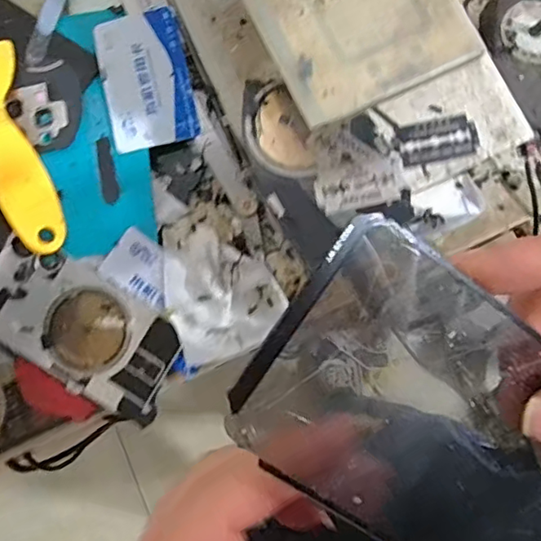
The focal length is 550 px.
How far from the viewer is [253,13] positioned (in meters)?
0.225

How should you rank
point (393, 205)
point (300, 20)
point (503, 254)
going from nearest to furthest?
1. point (503, 254)
2. point (300, 20)
3. point (393, 205)

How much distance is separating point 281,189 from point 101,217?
0.129 meters

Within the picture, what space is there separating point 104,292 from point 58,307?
2.9cm

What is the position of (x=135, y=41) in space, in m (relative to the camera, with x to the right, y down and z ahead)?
(-0.086, -0.145, 0.334)

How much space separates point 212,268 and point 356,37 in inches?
6.50

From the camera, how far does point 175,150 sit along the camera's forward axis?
0.347 metres

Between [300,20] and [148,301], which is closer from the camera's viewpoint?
[300,20]

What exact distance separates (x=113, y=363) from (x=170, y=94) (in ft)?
0.554

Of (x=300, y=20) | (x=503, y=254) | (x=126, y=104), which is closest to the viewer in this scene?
(x=503, y=254)

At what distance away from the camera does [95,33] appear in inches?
13.15

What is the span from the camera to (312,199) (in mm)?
272

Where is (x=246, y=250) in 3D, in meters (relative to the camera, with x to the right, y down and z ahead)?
(-0.015, -0.013, 0.343)

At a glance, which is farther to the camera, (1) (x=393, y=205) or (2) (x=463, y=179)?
(2) (x=463, y=179)

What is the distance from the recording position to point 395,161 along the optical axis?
0.890 ft

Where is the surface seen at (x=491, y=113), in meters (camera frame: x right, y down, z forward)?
(0.112, -0.080, 0.275)

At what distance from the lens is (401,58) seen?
224mm

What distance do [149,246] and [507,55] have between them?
0.807 feet

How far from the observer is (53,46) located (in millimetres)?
337

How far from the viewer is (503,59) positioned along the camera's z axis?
32.4 cm

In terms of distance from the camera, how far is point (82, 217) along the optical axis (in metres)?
0.340

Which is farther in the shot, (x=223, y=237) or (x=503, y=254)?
(x=223, y=237)

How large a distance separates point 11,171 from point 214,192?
12.3 cm
